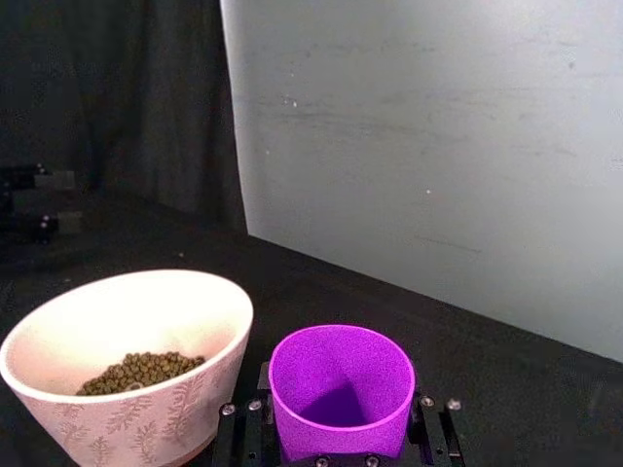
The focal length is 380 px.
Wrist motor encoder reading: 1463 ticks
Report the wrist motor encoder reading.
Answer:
The wrist motor encoder reads 1463 ticks.
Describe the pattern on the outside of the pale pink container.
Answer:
Leafy sprigs
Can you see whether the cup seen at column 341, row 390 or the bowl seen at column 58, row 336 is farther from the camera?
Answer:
Depth comparison of the cup seen at column 341, row 390 and the bowl seen at column 58, row 336: the farther is the bowl.
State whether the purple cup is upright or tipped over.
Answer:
The purple cup is upright.
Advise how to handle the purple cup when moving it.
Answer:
Grip its sides, keeping it level
